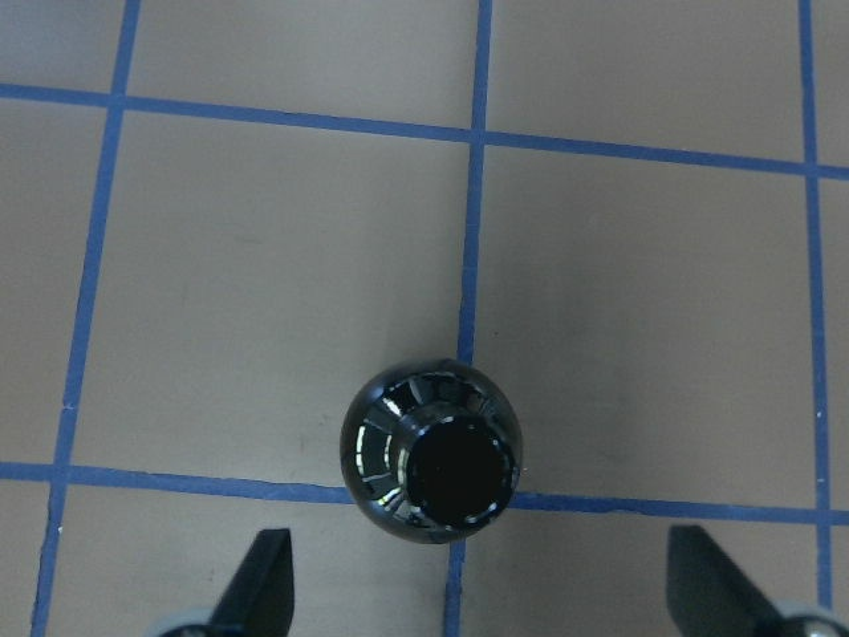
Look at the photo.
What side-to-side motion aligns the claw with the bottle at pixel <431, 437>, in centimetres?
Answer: 1.2cm left
